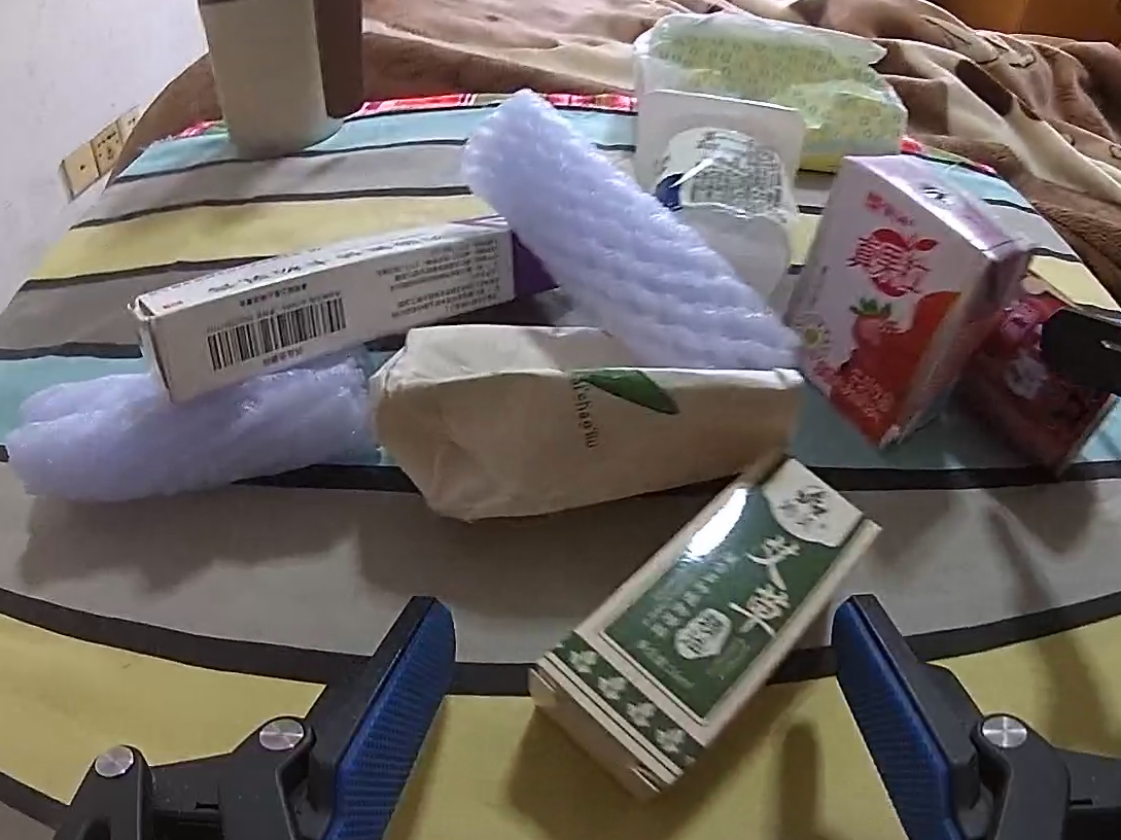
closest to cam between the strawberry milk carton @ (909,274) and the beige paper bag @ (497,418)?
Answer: The beige paper bag, by the look of it.
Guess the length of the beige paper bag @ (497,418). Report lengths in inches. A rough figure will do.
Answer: Around 4 inches, longest side.
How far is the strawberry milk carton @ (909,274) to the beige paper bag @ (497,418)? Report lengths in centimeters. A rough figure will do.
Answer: About 11 centimeters.
